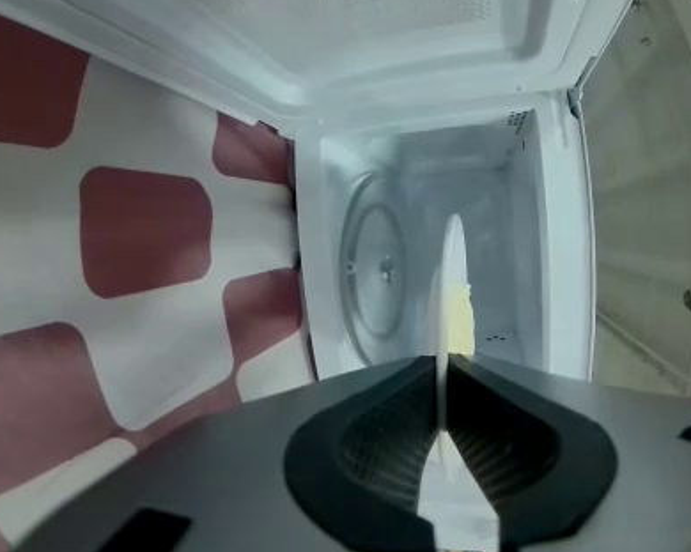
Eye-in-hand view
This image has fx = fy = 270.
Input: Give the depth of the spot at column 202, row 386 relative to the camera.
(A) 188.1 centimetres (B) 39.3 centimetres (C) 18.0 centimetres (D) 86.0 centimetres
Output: (C)
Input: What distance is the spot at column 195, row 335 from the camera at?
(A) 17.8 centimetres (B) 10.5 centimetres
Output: (A)
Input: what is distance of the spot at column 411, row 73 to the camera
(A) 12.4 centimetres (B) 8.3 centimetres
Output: (A)
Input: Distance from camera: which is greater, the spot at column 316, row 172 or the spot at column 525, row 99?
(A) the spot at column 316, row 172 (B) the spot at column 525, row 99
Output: (A)
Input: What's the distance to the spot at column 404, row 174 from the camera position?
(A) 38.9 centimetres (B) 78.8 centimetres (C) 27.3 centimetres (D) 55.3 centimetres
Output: (A)
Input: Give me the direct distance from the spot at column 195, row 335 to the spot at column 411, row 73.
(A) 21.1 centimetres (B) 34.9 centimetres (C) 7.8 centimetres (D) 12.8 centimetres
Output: (A)
